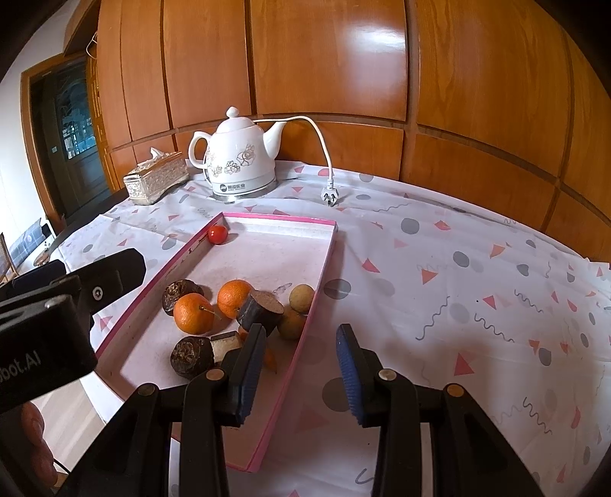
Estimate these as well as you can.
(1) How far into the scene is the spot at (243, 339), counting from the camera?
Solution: Depth: 19.1cm.
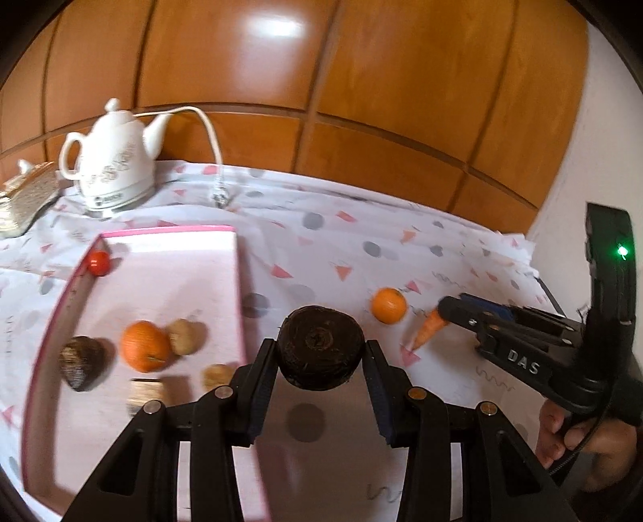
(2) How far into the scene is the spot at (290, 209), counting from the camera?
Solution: Depth: 40.0cm.
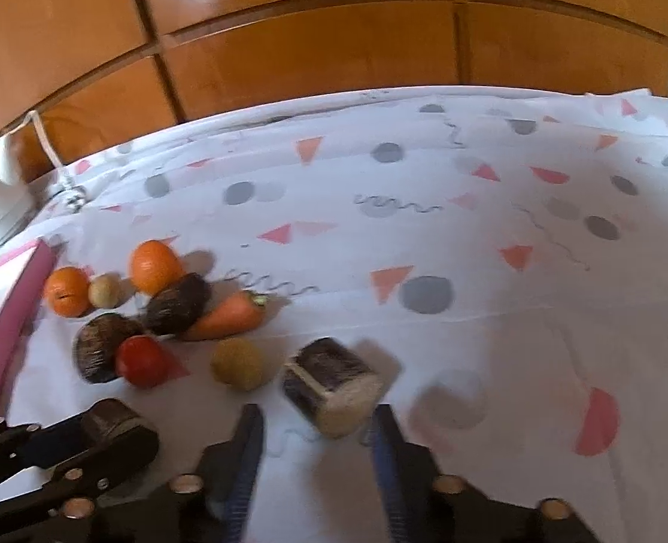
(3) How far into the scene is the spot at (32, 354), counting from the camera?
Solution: Depth: 20.8cm.
